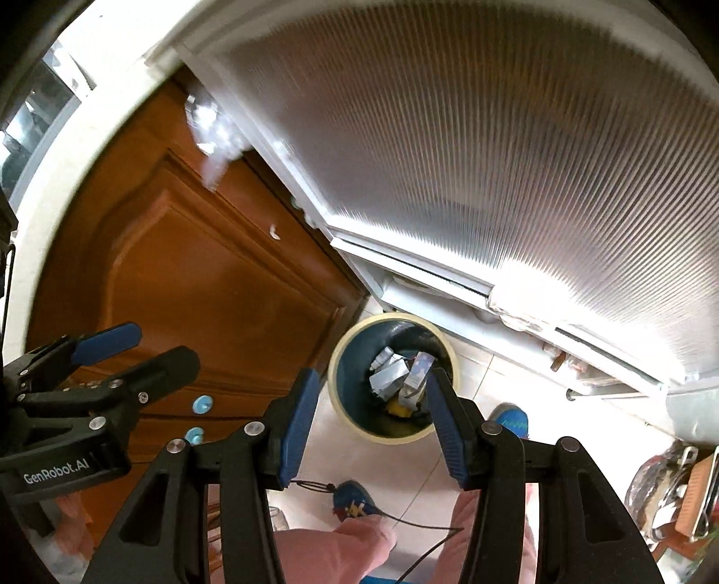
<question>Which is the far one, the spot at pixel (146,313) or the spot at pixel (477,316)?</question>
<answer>The spot at pixel (477,316).</answer>
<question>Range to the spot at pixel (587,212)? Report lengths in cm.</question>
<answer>~13 cm.</answer>
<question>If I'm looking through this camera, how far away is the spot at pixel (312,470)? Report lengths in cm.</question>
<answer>~69 cm.</answer>
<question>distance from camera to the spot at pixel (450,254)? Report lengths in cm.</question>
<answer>~29 cm.</answer>
